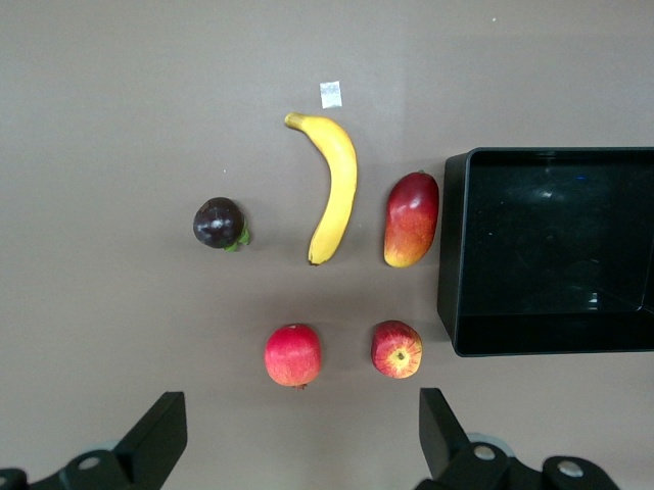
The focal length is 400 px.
### Distance of the spot at (192,41) relative to the small white tag at (329,94)? Reply in plain English.
Roughly 0.173 m in a straight line.

### From the camera, how far is the small white tag at (329,94)? Reply in plain English.
Maybe 0.486 m.

### how far between the apple at (398,350) and the spot at (69,273)
Reply in plain English.
The distance is about 0.444 m.

### What's the distance to the apple at (398,350) from the camera position? Reply in plain English.
I'd estimate 0.503 m.

### please estimate depth for the spot at (637,183)
Reply in plain English.
Somewhere near 0.524 m.

